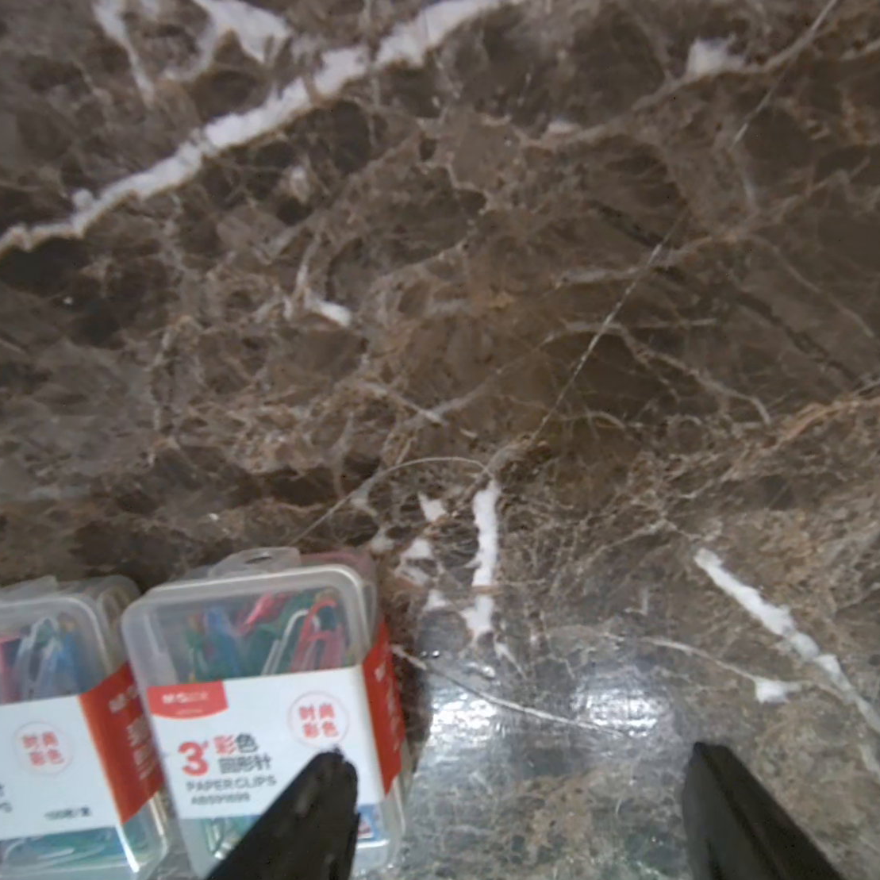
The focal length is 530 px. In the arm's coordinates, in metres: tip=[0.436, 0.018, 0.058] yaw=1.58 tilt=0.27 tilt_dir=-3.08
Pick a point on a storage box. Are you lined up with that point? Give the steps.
Storage box: at (255, 643)
Spot straight below the gripper: (526, 644)
Gap right in the image ~ -0.059 m
Gap up in the image ~ 0.012 m
Image right, in the arm's axes = (cos(yaw), sin(yaw)) = (cos(1.58), sin(1.58)) = (-0.009, 1.000)
Image up, in the arm's axes = (-sin(yaw), cos(yaw)) = (-1.000, -0.009)
Move = gap right * image right + gap up * image up = -0.059 * (-0.009, 1.000) + 0.012 * (-1.000, -0.009) = (-0.011, -0.059) m
New position = tip + move = (0.436, 0.018) + (-0.011, -0.059) = (0.425, -0.041) m
Distance to move = sqrt((-0.011)**2 + (-0.059)**2) = 0.060 m
Lined up (within 0.02 m)? 0.060 >= 0.02, so no
